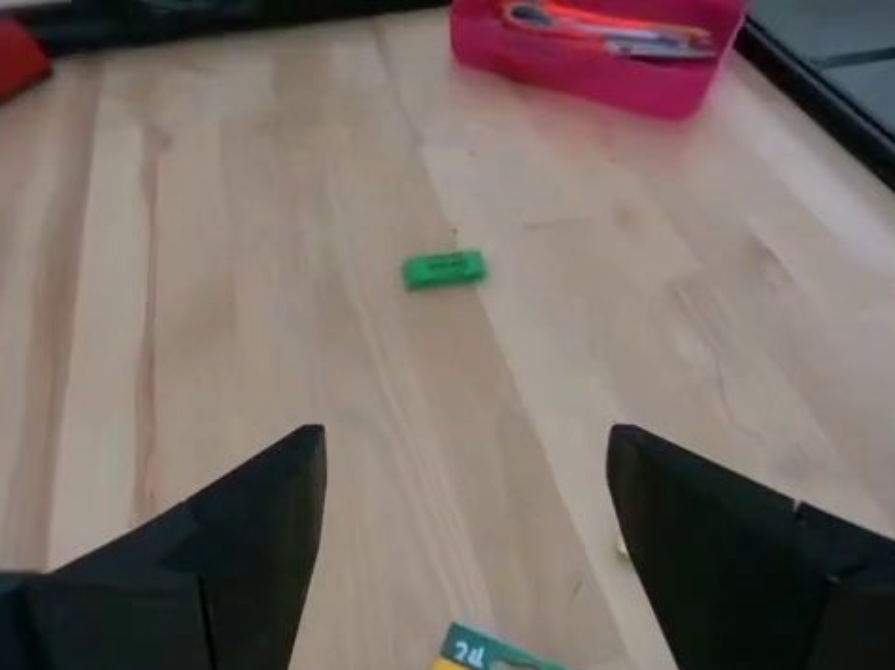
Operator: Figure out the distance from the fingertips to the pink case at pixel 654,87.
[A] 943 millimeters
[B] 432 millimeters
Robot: [B]
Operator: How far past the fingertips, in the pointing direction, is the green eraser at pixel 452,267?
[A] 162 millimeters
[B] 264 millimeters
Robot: [B]
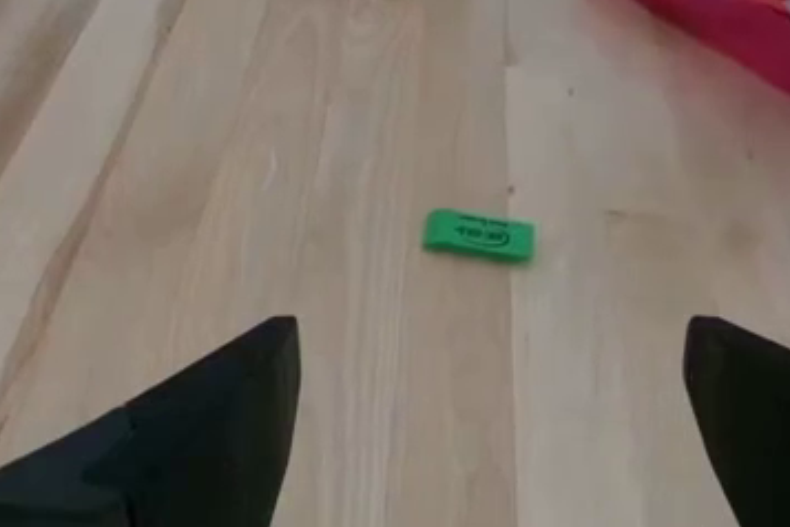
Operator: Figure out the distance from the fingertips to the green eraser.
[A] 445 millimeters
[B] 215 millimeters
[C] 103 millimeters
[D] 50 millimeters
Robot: [B]
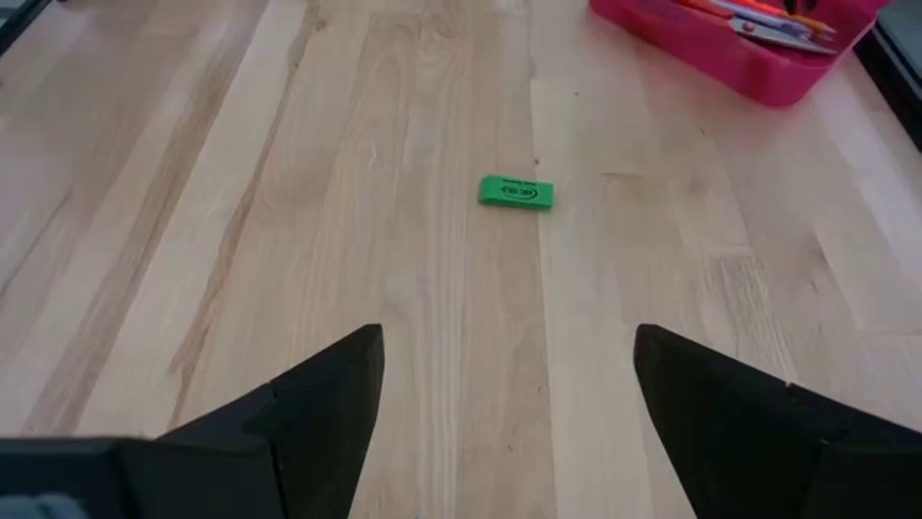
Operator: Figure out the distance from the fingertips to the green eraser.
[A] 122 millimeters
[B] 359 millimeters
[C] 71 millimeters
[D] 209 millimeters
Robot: [D]
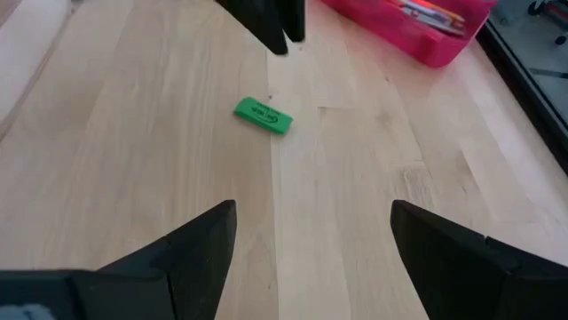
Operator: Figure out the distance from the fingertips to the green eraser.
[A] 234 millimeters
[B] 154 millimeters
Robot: [B]
